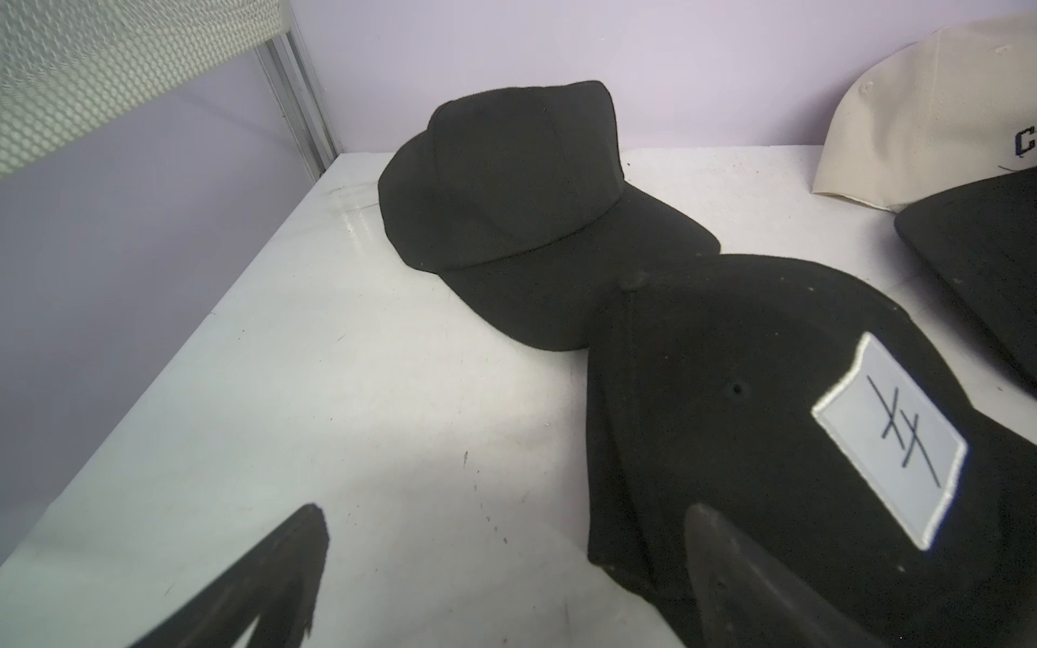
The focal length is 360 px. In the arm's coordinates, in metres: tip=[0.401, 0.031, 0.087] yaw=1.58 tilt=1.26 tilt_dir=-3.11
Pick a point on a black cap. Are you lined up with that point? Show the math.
Black cap: pixel (513, 210)
Going straight down, the gripper lands at: (525, 589)
Gap right in the picture ≈ 0.002 m
Gap up in the picture ≈ 0.183 m
Picture right, in the arm's axes = (cos(yaw), sin(yaw)) = (cos(1.58), sin(1.58)) = (-0.009, 1.000)
Picture up, in the arm's axes = (-sin(yaw), cos(yaw)) = (-1.000, -0.009)
Move = gap right · picture right + gap up · picture up = 0.002 · (-0.009, 1.000) + 0.183 · (-1.000, -0.009) = (-0.183, 0.000) m
Target = tip + move = (0.401, 0.031) + (-0.183, 0.000) = (0.218, 0.031) m
Distance to move = √((-0.183)² + 0.000²) = 0.183 m
Lined up (within 0.02 m)? 0.183 ≥ 0.02, so no
